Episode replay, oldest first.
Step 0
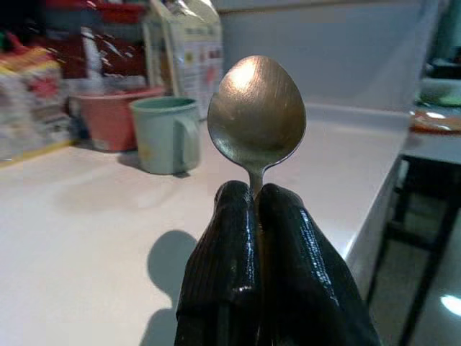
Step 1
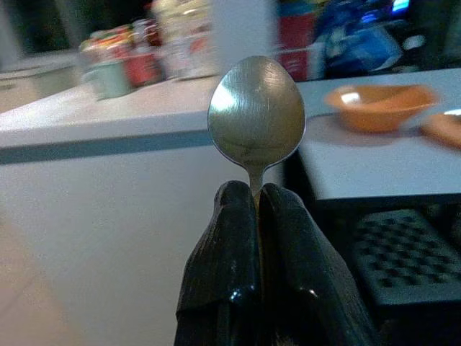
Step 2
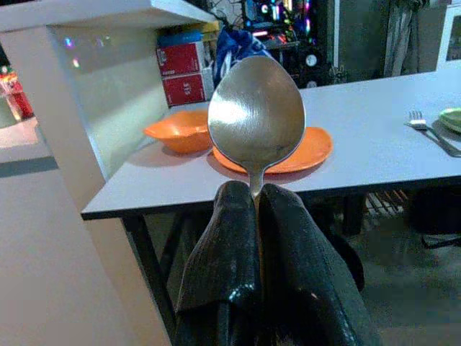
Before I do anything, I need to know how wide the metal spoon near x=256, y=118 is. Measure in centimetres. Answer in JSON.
{"result_cm": 4.4}
